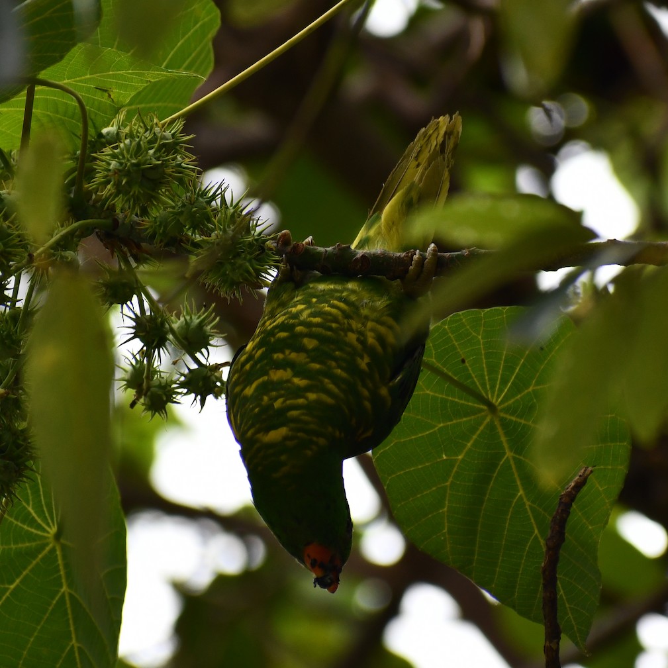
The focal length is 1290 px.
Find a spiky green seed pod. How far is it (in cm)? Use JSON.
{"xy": [196, 330], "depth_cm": 54.9}
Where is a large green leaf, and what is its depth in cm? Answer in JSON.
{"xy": [495, 469], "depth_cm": 59.9}
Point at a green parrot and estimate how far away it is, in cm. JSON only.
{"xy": [334, 372], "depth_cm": 56.9}
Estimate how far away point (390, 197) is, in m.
0.67
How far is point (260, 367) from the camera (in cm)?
56.8
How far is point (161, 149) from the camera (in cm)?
53.0
